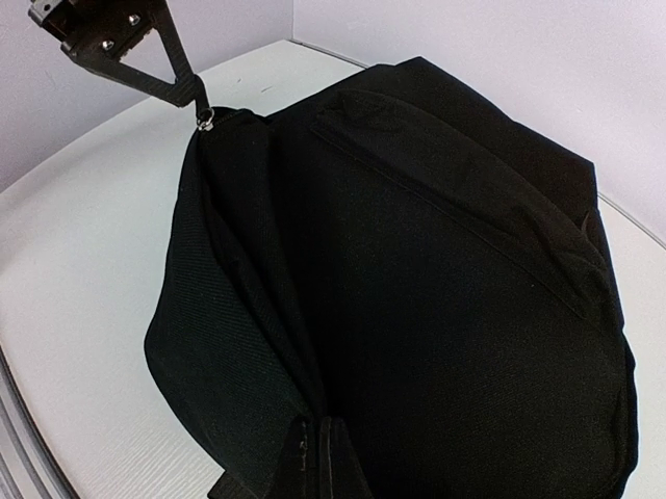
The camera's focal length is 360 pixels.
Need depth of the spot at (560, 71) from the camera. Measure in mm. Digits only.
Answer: 421
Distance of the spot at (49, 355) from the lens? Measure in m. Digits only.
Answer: 0.268
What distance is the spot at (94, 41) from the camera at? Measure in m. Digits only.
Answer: 0.149
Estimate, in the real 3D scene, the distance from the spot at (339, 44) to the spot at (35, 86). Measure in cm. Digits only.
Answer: 58.0
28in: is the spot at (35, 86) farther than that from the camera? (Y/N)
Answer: N
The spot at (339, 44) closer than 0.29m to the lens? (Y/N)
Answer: N
